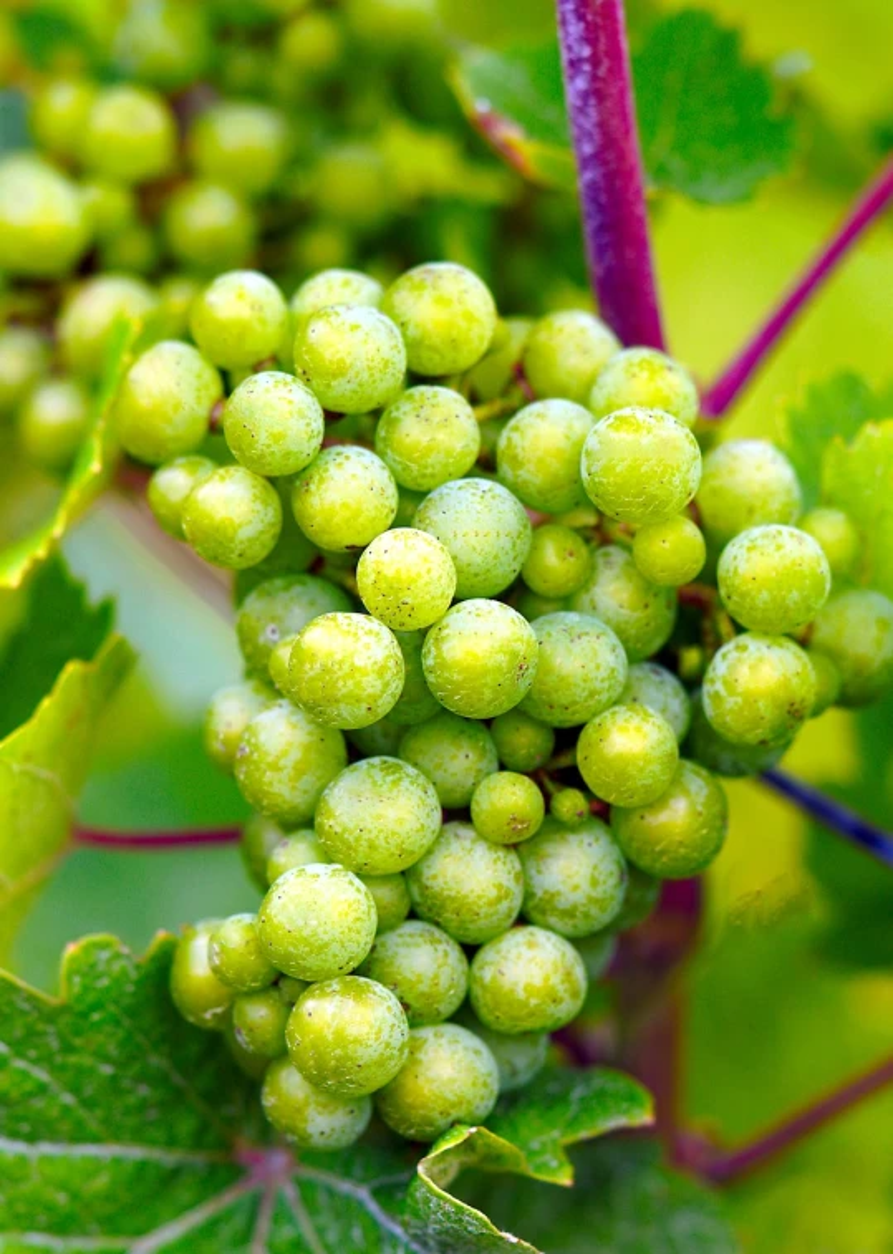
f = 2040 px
From the image, the width of the green grape at pixel (287, 762) is estimated at 13 millimeters.
